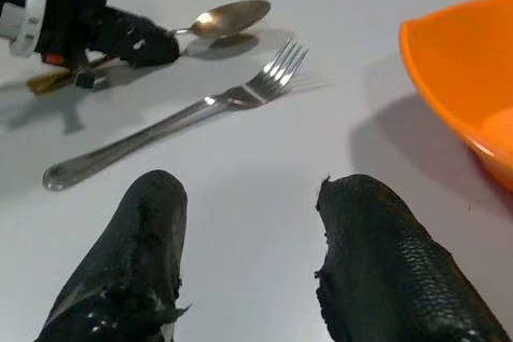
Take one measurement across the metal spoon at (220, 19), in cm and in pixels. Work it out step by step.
Actual size ≈ 2.3 cm
Edges: (217, 8), (226, 37)
Apparent size = √((226 − 217)² + (37 − 8)²) = 30 px
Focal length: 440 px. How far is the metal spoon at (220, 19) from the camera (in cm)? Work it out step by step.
Depth = focal length × actual size ÷ apparent size = 440 × 2.3 ÷ 30 = 33.7 cm
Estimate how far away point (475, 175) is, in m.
0.234
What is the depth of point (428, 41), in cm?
24.5
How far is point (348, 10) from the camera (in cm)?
38.4
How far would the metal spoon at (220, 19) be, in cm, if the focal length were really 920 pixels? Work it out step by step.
Depth = focal length × actual size ÷ apparent size = 920 × 2.3 ÷ 30 = 70.5 cm
